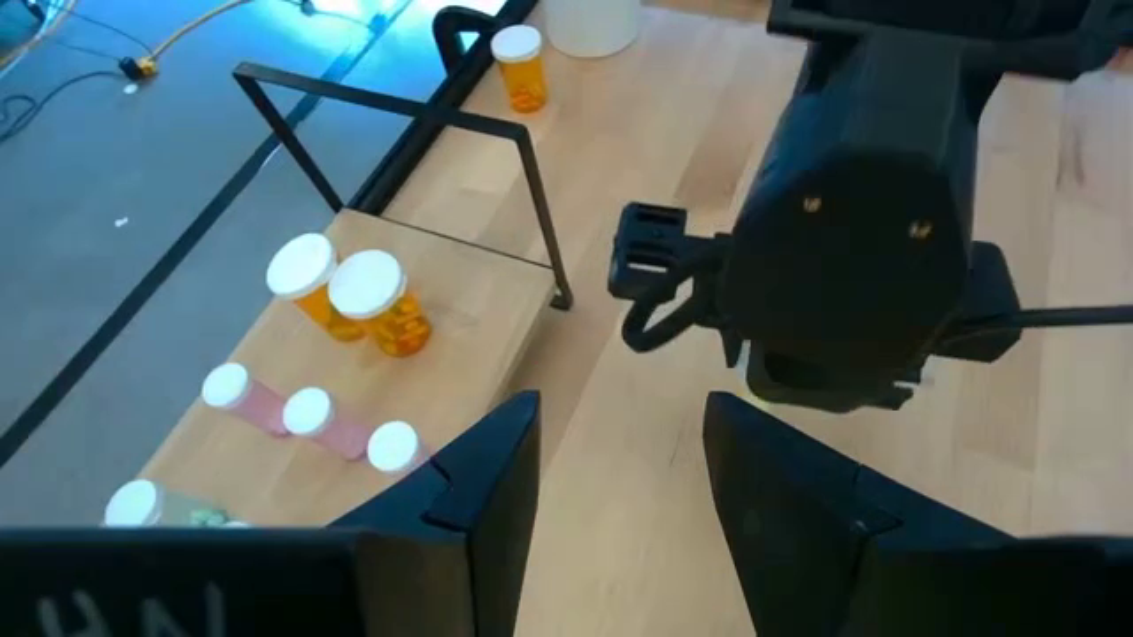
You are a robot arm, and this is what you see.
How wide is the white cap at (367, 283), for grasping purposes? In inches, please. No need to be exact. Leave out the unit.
2
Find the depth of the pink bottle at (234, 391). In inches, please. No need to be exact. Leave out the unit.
13
